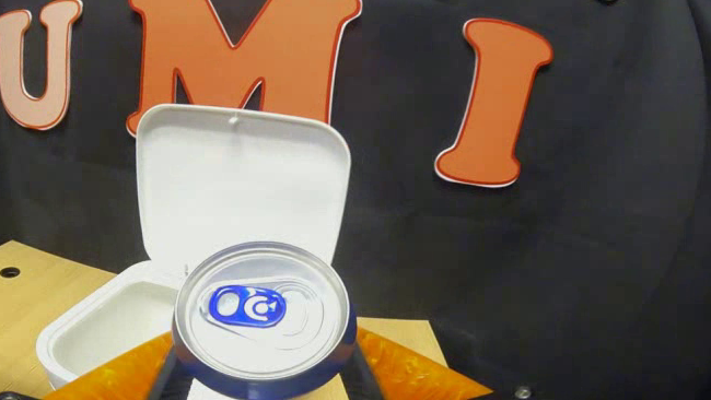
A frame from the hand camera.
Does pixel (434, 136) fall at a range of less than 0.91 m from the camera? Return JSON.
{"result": true}
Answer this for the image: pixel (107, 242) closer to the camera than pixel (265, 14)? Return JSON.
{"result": false}
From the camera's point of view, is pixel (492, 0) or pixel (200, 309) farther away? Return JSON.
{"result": "pixel (492, 0)"}
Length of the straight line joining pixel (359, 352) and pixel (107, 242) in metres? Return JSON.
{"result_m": 0.636}
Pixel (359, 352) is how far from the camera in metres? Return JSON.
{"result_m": 0.126}
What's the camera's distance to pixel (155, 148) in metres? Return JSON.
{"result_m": 0.247}
